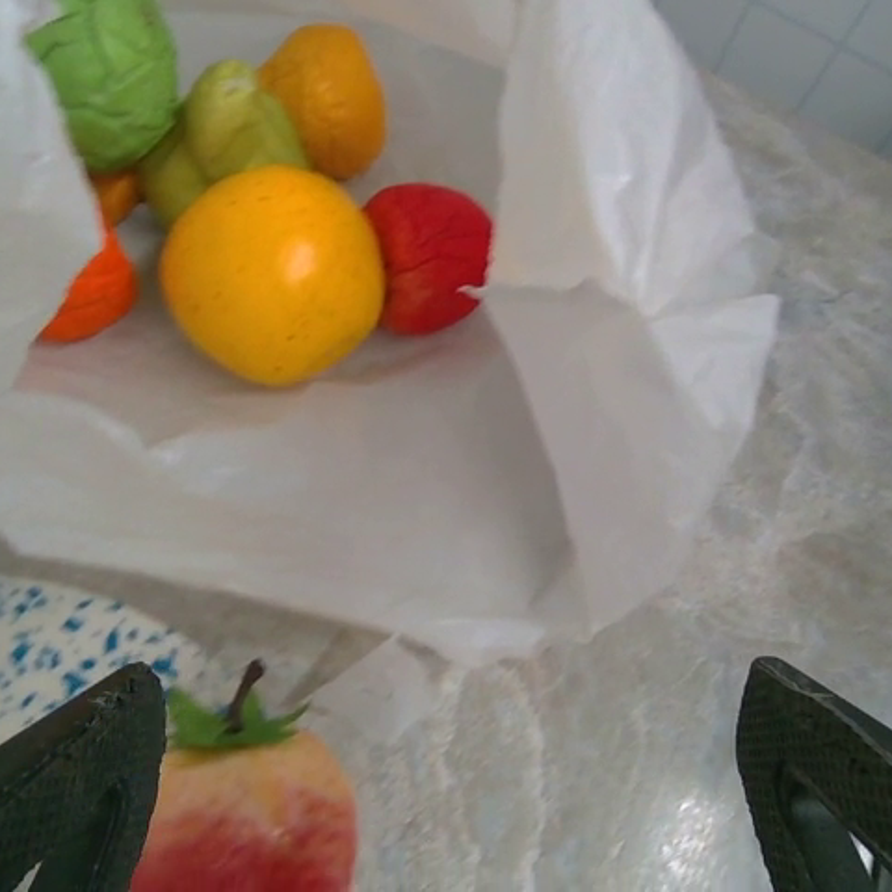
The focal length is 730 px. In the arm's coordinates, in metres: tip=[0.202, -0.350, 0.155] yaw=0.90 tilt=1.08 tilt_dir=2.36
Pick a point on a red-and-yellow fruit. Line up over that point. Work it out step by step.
Red-and-yellow fruit: pixel (249, 818)
Spot straight below the gripper: (366, 812)
Offset right in the picture ≈ -0.028 m
Offset up in the picture ≈ -0.005 m
Picture right, in the arm's axes = (cos(yaw), sin(yaw)) = (cos(0.90), sin(0.90)) = (0.622, 0.783)
Picture up, in the arm's axes = (-sin(yaw), cos(yaw)) = (-0.783, 0.622)
Move = offset right · picture right + offset up · picture up = -0.028 · (0.622, 0.783) + (-0.005) · (-0.783, 0.622) = (-0.014, -0.025) m
Goal = tip + move = (0.202, -0.350) + (-0.014, -0.025) = (0.188, -0.375) m
Length of the move = √((-0.014)² + (-0.025)²) = 0.029 m
Lined up already (within 0.02 m)? 0.029 ≥ 0.02, so no
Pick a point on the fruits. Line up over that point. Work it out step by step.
Fruits: pixel (274, 270)
Spot straight below the gripper: (366, 812)
Offset right in the picture ≈ -0.042 m
Offset up in the picture ≈ 0.156 m
Picture right, in the arm's axes = (cos(yaw), sin(yaw)) = (cos(0.90), sin(0.90)) = (0.622, 0.783)
Picture up, in the arm's axes = (-sin(yaw), cos(yaw)) = (-0.783, 0.622)
Move = offset right · picture right + offset up · picture up = -0.042 · (0.622, 0.783) + 0.156 · (-0.783, 0.622) = (-0.148, 0.064) m
Goal = tip + move = (0.202, -0.350) + (-0.148, 0.064) = (0.054, -0.286) m
Length of the move = √((-0.148)² + 0.064²) = 0.161 m
Lined up already (within 0.02 m)? 0.161 ≥ 0.02, so no
